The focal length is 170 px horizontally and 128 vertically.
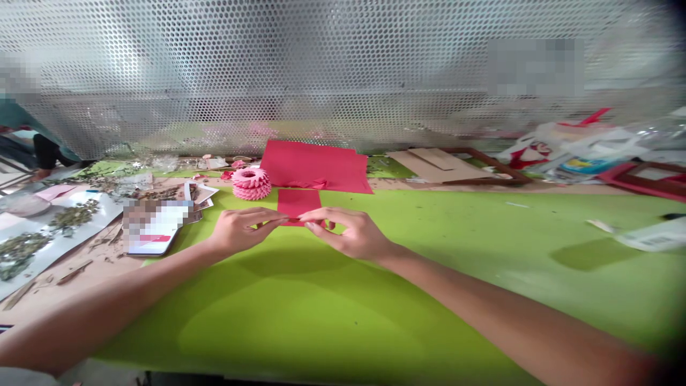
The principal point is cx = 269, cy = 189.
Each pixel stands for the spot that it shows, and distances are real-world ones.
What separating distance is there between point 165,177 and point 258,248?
0.448 meters

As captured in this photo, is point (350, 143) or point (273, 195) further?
point (350, 143)

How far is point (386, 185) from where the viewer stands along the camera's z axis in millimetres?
491

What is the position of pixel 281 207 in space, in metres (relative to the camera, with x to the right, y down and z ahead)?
(0.029, 0.056, 0.407)

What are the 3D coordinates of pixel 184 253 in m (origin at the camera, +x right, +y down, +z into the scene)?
(-0.127, 0.126, 0.257)

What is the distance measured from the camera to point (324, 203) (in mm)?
424

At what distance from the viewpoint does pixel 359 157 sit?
553 mm

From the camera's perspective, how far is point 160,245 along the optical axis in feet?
1.047

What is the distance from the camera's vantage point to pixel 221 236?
0.250 m

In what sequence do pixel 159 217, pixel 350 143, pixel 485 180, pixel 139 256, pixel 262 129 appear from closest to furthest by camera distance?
pixel 139 256
pixel 159 217
pixel 485 180
pixel 350 143
pixel 262 129

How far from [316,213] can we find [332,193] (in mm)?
224

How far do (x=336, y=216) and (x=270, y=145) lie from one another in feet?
1.402

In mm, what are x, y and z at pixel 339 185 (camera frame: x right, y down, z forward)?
(201, -18, 488)

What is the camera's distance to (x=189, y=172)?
0.580 metres

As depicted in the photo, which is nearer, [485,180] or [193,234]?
[193,234]

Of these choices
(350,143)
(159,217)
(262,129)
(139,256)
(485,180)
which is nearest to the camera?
(139,256)

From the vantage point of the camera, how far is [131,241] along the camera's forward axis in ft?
1.068

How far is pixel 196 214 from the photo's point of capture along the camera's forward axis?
39.6cm

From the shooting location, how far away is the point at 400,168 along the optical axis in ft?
1.822

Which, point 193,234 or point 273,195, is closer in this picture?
point 193,234

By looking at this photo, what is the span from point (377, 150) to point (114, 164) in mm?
908

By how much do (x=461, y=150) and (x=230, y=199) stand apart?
32.93 inches

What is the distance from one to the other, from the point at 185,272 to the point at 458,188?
698 millimetres
